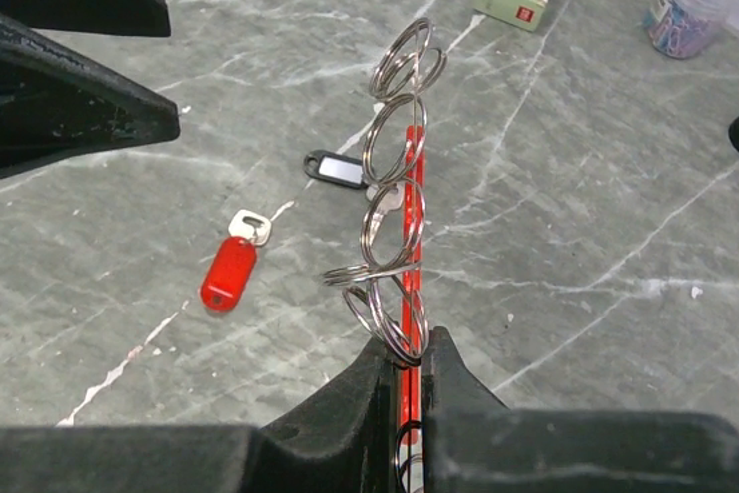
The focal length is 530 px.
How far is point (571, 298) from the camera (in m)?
0.356
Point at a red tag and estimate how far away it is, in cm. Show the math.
Location: (230, 271)
Endpoints: (212, 309), (245, 240)
Span in the image = √((245 - 212)² + (309 - 240)²) = 76 px
Real span ≈ 4.6 cm
Depth = focal length · real span / span in the image = 530 · 4.6 / 76 = 32.1 cm
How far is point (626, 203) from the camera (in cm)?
39.0
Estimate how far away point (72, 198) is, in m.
0.326
